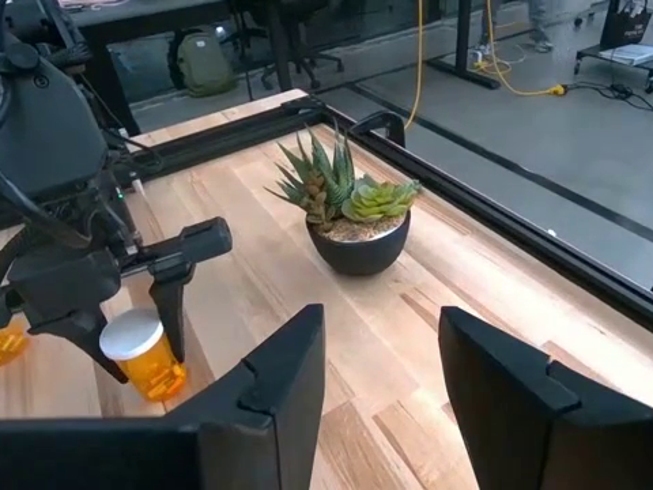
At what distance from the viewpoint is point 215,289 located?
45.5 centimetres

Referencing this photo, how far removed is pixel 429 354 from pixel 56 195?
28.4 cm

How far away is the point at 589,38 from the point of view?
356.7 centimetres

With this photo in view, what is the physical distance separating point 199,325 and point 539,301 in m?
0.31

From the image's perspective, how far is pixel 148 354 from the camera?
329 millimetres

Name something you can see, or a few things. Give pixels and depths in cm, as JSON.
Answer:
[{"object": "pill bottle", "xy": [143, 351], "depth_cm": 32.4}]

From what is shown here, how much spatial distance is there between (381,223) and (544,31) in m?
4.25

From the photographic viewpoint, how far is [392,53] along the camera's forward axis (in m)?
3.65

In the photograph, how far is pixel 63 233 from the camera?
0.813 feet

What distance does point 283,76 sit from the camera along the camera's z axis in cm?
286.9

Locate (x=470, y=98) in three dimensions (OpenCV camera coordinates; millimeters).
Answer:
(978, -995, 2952)

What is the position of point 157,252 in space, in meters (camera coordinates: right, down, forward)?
(-0.121, 0.005, 0.321)

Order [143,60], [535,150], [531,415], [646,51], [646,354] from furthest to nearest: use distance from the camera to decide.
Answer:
1. [143,60]
2. [646,51]
3. [535,150]
4. [646,354]
5. [531,415]

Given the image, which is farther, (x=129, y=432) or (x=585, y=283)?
(x=585, y=283)

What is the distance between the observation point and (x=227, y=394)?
64mm

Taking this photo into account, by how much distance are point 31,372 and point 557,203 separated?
2.02m

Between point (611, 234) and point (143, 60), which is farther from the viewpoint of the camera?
point (143, 60)

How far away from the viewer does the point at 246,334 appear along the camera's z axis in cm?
40.4
